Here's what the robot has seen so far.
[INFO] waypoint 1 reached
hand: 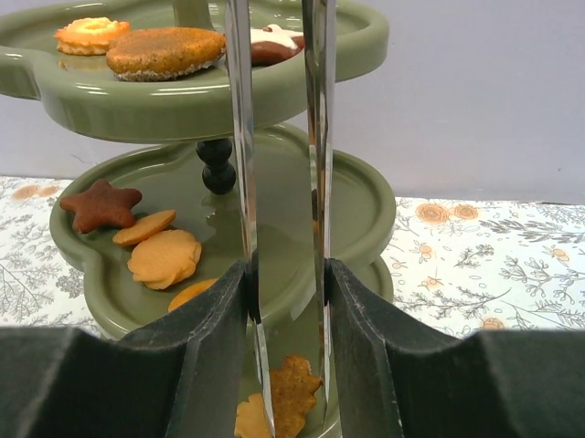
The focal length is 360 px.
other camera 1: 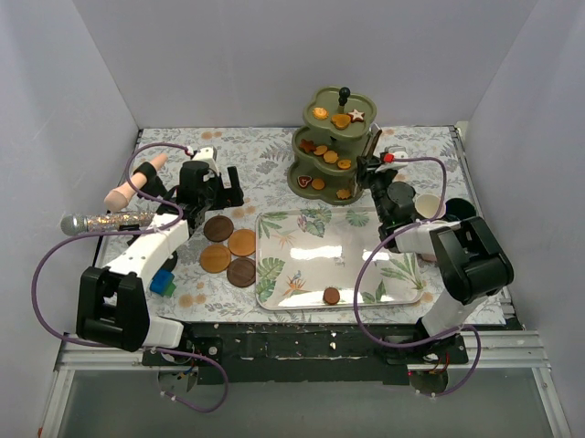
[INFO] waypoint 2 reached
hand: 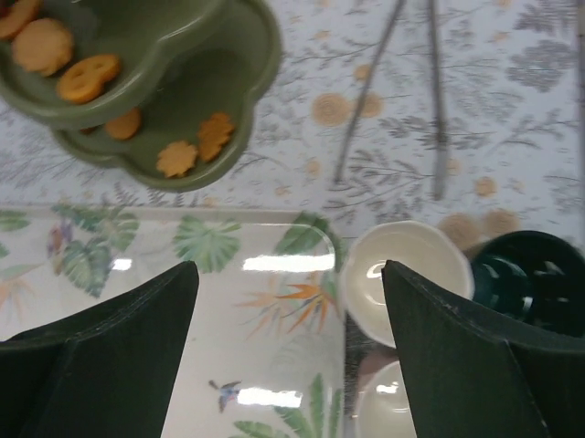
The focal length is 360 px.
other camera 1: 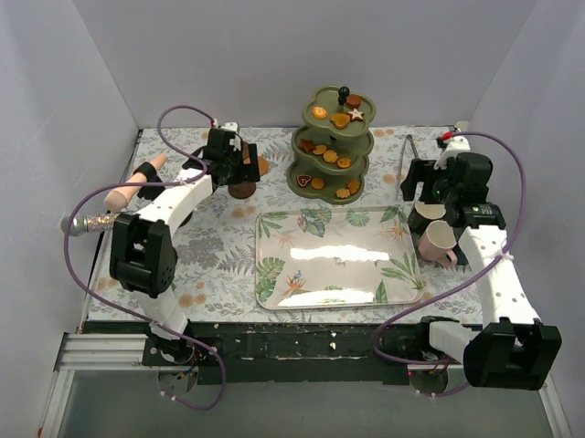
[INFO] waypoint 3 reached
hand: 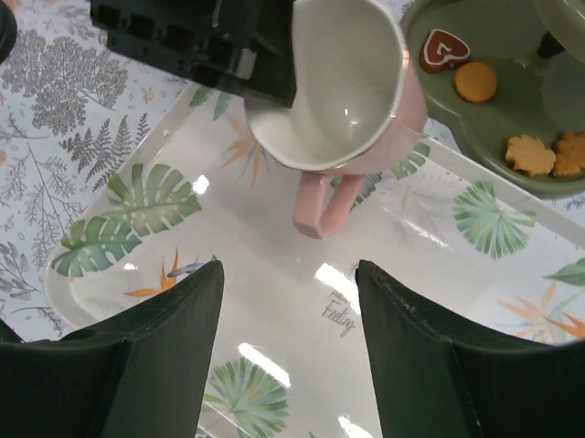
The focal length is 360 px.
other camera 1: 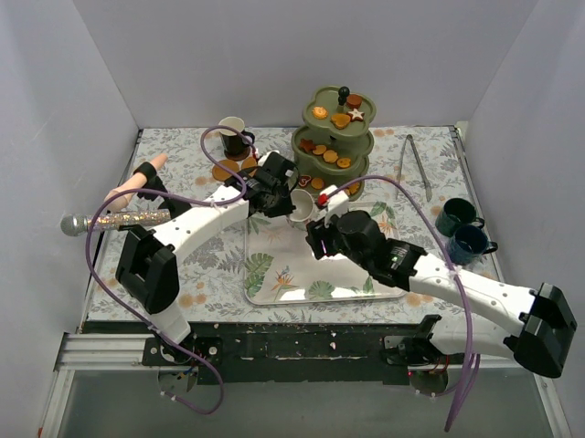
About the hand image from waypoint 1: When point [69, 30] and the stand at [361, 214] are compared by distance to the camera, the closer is point [69, 30].
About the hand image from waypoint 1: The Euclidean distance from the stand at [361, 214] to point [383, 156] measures 22.7 cm.
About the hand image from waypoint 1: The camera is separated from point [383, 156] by 45.3 cm.
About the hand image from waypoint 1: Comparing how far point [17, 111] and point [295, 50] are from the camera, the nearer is point [295, 50].
